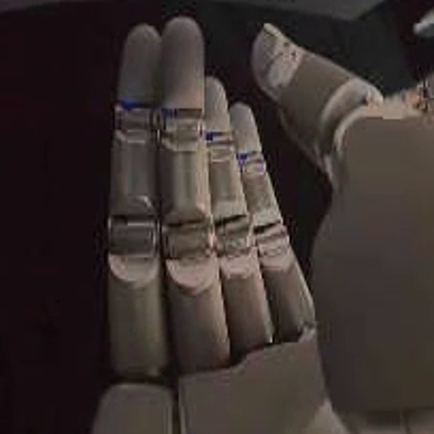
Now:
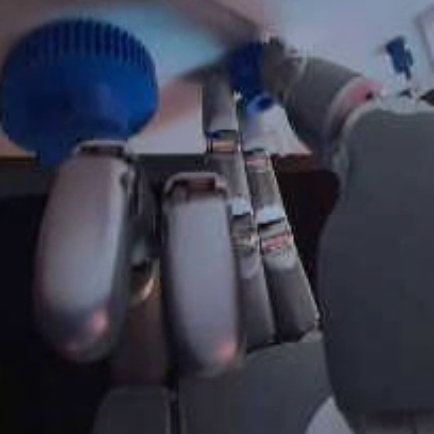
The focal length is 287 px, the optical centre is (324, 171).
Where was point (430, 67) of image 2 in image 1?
out of view
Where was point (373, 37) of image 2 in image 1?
out of view
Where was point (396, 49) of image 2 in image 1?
out of view
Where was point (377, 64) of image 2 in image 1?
out of view
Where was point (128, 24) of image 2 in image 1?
out of view
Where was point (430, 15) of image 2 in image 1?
out of view
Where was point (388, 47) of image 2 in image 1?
out of view
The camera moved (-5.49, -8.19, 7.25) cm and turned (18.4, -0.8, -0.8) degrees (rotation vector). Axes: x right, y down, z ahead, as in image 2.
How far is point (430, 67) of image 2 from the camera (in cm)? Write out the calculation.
Match in image 1: out of view, so can't triangulate
Estimated depth ≈ 24.4 cm
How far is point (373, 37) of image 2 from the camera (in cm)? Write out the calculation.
Match in image 1: out of view, so can't triangulate
Estimated depth ≈ 16.0 cm
